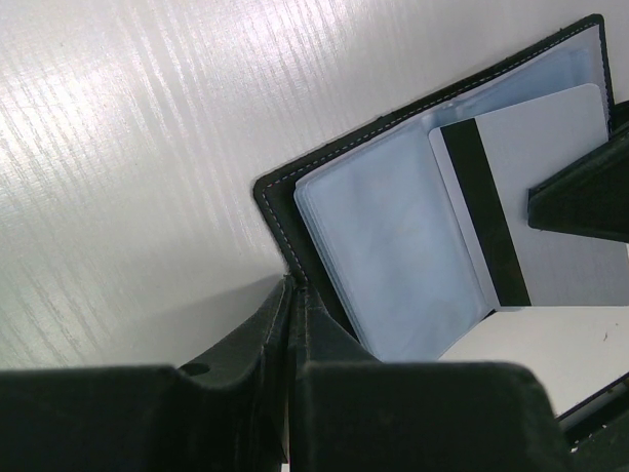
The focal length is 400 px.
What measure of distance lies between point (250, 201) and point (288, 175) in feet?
0.052

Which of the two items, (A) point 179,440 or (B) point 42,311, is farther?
(B) point 42,311

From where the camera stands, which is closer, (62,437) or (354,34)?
(62,437)

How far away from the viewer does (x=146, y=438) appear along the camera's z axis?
1.18 inches

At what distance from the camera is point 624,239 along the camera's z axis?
0.128 m

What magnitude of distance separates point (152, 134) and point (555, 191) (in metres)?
0.132

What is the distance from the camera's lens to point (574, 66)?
0.159 metres

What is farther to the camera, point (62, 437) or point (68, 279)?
point (68, 279)

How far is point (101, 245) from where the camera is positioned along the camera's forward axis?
0.418 feet

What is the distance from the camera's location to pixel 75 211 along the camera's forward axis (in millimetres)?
123

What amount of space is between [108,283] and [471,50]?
0.507ft

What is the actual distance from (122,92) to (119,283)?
60 millimetres

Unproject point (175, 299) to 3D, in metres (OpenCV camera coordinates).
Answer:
(-0.048, 0.022, 0.139)

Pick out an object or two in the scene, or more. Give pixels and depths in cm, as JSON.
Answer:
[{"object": "credit card", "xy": [543, 145], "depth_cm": 13.5}]

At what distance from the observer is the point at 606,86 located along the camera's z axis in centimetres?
17.1

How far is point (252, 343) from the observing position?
8.8 cm

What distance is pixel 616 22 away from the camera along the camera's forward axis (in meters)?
0.169

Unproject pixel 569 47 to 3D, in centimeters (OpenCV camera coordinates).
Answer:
(10.1, -7.5, 15.9)
